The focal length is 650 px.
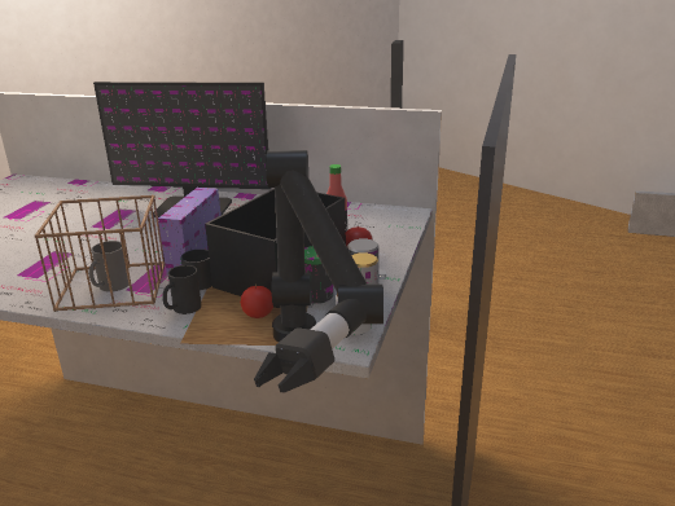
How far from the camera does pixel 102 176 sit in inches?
90.23

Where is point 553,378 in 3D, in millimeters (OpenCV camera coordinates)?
(921, 536, 2770)

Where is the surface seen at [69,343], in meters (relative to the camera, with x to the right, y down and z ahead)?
(-1.140, 0.384, 2.708)

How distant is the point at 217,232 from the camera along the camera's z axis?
1486 mm

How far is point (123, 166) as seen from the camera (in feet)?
6.586

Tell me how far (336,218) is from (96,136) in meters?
1.080

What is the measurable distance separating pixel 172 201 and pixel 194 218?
0.498 metres

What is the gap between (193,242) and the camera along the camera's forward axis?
162.6 centimetres

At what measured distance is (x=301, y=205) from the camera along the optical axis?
3.921 feet

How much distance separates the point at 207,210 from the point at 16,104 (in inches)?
41.68

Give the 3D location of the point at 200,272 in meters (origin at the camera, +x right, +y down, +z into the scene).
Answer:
(-0.330, 0.046, 1.541)

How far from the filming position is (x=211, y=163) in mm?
1963

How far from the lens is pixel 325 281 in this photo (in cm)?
146.9

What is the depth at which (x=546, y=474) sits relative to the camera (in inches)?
89.55

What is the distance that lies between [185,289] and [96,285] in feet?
0.834

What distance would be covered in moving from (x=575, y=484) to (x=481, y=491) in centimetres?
33.0

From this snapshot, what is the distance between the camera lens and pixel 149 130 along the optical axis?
194.3 centimetres
